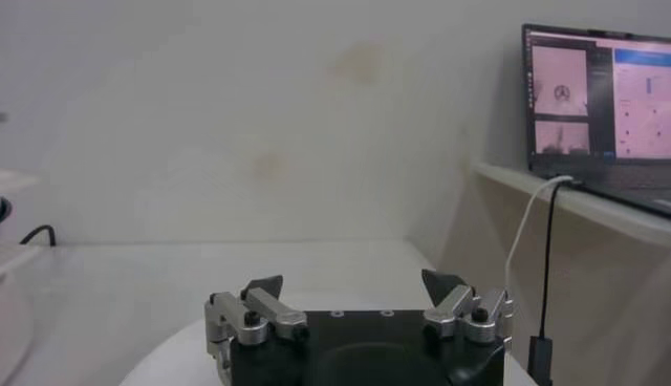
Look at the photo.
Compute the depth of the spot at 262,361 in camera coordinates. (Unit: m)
0.133 m
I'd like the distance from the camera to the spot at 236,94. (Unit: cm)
56.3 cm
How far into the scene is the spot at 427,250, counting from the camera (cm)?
70.6 cm
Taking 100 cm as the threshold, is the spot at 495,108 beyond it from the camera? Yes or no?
no
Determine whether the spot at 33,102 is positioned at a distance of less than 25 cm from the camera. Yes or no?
no
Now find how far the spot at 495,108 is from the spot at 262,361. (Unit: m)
0.650 m
